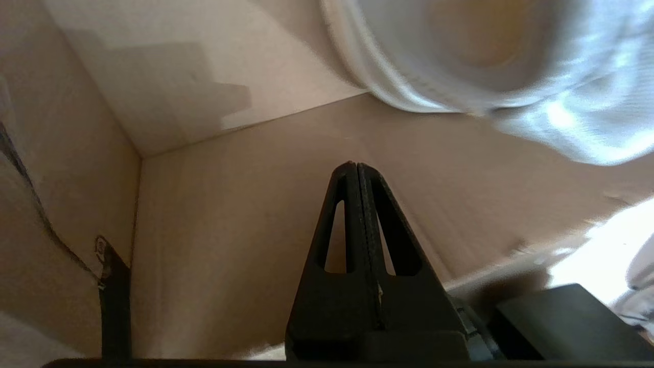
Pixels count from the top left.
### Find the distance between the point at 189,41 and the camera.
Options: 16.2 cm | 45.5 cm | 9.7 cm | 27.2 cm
16.2 cm

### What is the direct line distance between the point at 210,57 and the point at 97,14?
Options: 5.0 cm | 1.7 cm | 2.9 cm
5.0 cm

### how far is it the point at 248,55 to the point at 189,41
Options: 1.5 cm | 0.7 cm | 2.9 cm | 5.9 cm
2.9 cm

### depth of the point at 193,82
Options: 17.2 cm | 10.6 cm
17.2 cm

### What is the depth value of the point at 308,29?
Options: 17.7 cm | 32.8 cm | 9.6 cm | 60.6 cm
17.7 cm

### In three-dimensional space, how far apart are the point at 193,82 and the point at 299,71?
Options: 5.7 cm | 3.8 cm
5.7 cm

